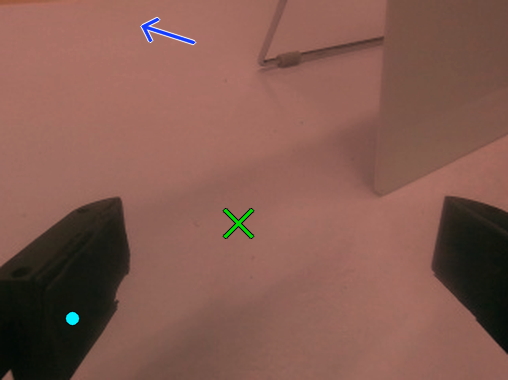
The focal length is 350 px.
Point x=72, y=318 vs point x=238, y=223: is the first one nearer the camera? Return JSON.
{"answer": true}

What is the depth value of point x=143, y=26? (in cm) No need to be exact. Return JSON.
{"answer_cm": 32}

